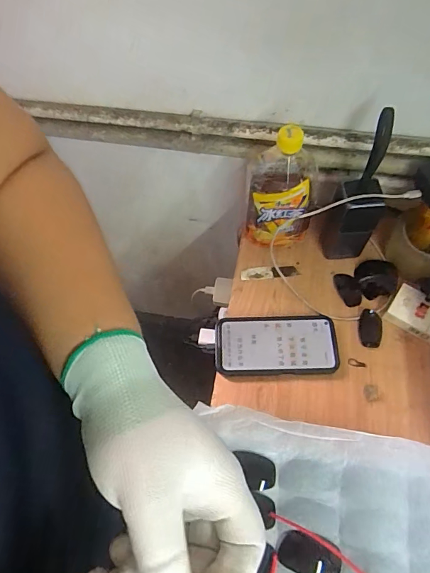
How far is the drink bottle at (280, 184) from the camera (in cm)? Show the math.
Edges: (292, 124), (277, 245)
Real span parallel to the image plane ≈ 16.9 cm
Span in the image = √((292 − 277)² + (245 − 124)²) = 122 px
Focal length ≈ 400 px
Depth = focal length × real span ÷ span in the image = 400 × 16.9 ÷ 122 = 55.4 cm
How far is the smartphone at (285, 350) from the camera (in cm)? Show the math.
Edges: (215, 348), (337, 344)
Real span parallel to the image plane ≈ 16.8 cm
Span in the image = √((337 − 215)² + (348 − 344)²) = 122 px
Depth = focal length × real span ÷ span in the image = 400 × 16.8 ÷ 122 = 55.1 cm
